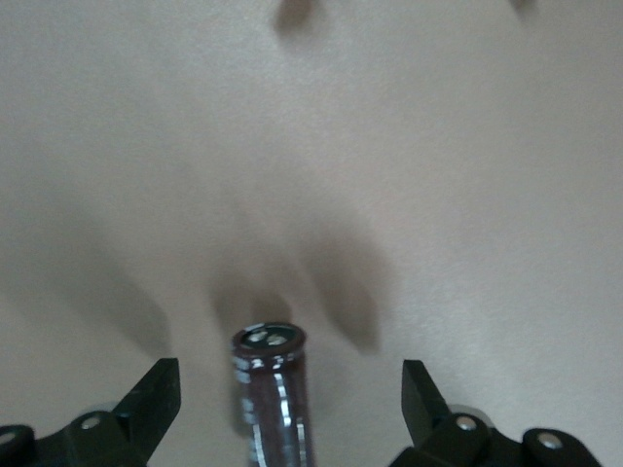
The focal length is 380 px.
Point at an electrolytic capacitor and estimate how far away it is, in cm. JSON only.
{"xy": [274, 390], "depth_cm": 13.9}
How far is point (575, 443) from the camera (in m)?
0.095
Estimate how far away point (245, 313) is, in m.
0.163
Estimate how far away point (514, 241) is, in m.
0.162
